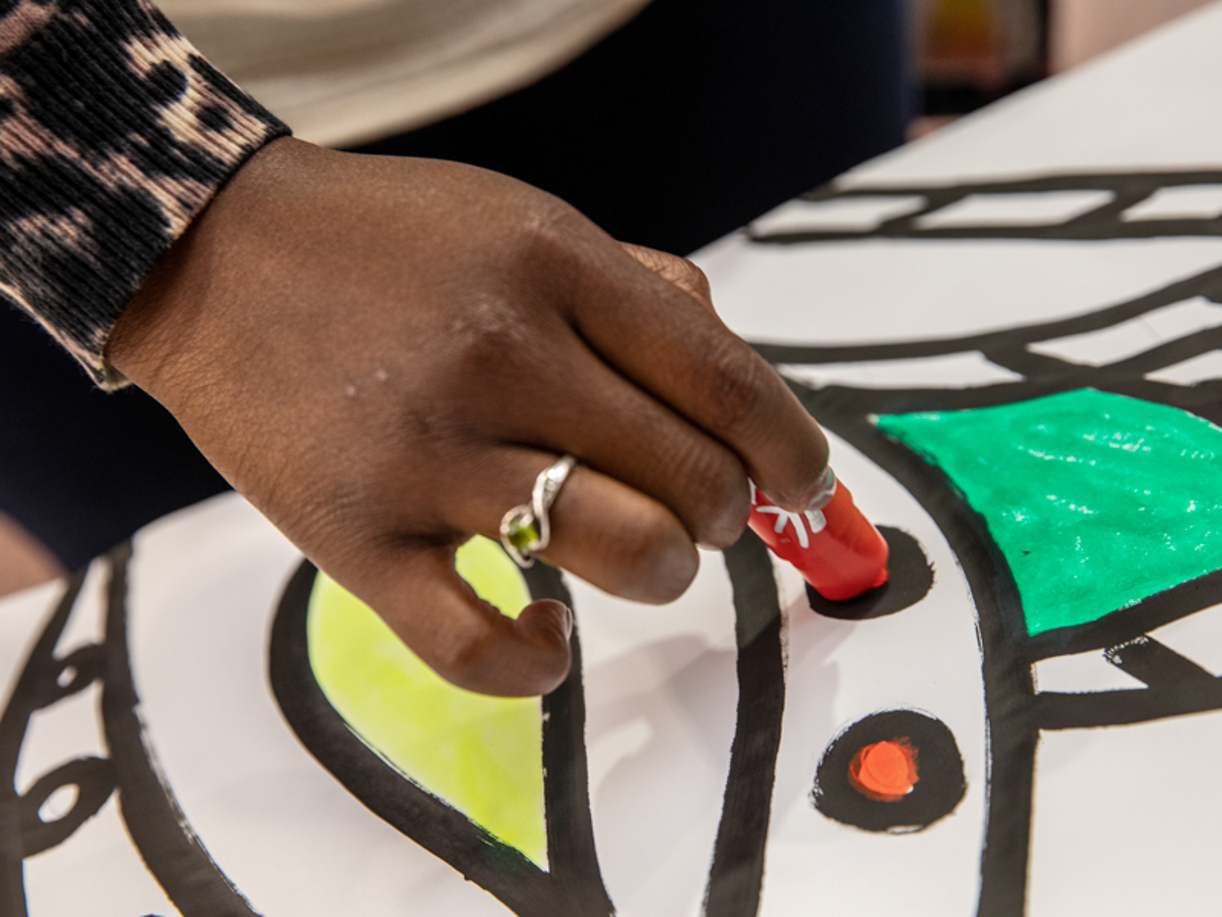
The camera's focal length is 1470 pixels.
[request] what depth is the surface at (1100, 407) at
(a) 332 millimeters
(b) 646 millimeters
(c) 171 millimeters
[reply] a
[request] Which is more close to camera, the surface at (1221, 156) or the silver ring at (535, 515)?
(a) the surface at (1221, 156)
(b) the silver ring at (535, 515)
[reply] b
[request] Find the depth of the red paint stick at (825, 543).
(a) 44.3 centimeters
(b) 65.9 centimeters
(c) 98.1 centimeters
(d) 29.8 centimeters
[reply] d
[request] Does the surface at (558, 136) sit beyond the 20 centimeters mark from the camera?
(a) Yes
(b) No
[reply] a
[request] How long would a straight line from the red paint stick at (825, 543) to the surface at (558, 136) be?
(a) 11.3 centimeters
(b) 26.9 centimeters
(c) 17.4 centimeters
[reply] c
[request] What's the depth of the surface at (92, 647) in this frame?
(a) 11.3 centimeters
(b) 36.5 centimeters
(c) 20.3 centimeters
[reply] b
